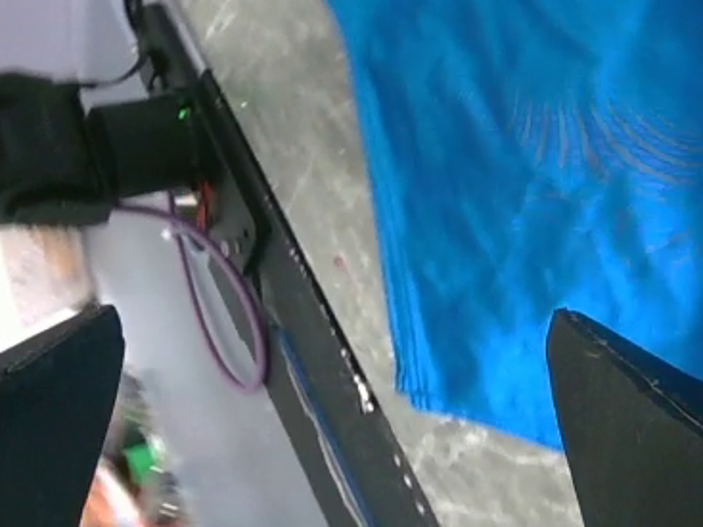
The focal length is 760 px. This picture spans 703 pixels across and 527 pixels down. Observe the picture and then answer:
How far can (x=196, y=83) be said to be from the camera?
48.4 cm

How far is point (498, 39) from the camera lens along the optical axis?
237mm

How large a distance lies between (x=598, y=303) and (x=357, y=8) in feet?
0.50

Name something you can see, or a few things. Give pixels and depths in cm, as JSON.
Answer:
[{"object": "napkin", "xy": [652, 64], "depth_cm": 19.3}]

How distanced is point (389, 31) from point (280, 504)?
36.6 centimetres

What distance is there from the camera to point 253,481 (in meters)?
0.58

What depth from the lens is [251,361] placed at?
0.52 m

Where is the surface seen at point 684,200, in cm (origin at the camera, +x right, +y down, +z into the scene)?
(8.7, -1.7, 19.5)

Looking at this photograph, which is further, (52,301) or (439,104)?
(52,301)

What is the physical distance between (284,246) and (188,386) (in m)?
0.31

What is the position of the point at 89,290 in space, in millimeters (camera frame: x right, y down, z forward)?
(-363, 37, 1045)

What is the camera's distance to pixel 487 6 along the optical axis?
0.777 ft

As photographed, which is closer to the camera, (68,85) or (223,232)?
(68,85)

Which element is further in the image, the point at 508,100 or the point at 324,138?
the point at 324,138

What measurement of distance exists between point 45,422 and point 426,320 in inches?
8.24

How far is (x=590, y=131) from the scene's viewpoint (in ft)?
0.71

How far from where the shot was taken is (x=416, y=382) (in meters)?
0.32

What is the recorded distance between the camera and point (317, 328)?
1.372ft
